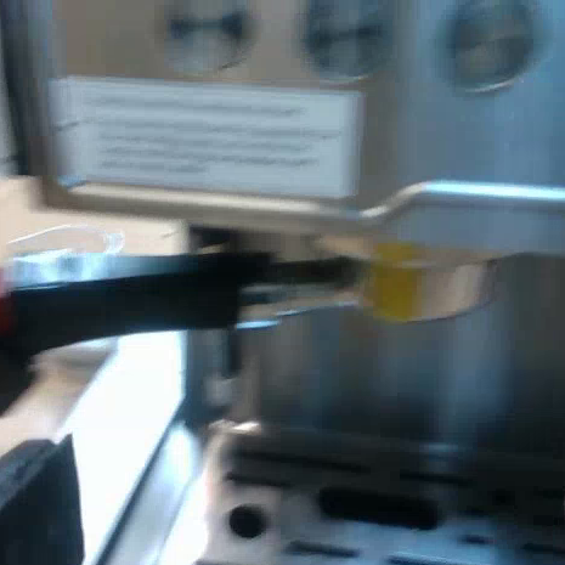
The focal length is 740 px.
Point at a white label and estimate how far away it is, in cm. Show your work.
Position in the image: (201, 136)
Opposite edges: (77, 130), (358, 145)
Apparent size = sqrt((358 - 77)**2 + (145 - 130)**2) = 281 px
Actual size ~ 6.8 cm
Depth = focal length * actual size / apparent size = 740 * 6.8 / 281 = 17.9 cm
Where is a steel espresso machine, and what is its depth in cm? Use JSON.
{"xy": [447, 397], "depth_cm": 34.6}
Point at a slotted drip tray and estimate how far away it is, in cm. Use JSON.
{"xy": [288, 507], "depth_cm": 33.0}
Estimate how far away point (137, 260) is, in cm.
24.0
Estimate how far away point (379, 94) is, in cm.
16.4
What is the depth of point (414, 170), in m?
0.173
